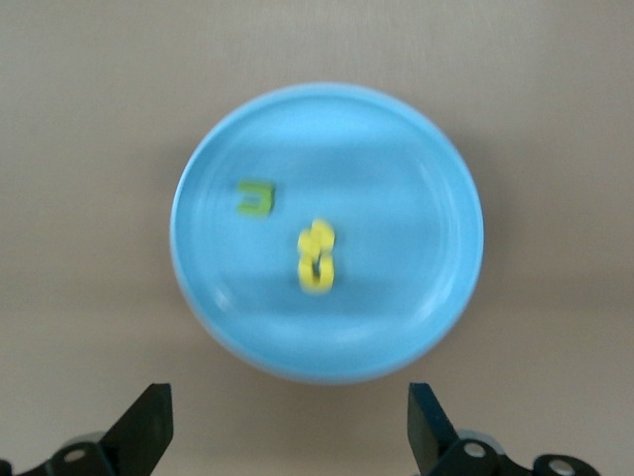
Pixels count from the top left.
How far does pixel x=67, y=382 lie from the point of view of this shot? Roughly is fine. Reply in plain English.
The photo places pixel x=67, y=382 at a depth of 0.34 m.
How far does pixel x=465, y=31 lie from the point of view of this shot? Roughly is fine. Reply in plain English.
The photo places pixel x=465, y=31 at a depth of 0.23 m.
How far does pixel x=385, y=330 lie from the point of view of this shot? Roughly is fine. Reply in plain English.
The photo places pixel x=385, y=330 at a depth of 0.29 m.
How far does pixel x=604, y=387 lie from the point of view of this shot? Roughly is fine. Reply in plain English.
The photo places pixel x=604, y=387 at a depth of 0.30 m.
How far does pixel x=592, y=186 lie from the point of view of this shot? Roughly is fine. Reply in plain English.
The photo places pixel x=592, y=186 at a depth of 0.26 m.
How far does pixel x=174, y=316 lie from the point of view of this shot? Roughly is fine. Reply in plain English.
The photo places pixel x=174, y=316 at a depth of 0.31 m.
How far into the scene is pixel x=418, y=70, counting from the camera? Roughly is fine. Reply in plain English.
The photo places pixel x=418, y=70 at a depth of 0.24 m.
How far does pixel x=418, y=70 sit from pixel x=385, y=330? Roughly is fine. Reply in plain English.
distance from pixel x=385, y=330 to pixel x=418, y=70 is roughly 0.17 m
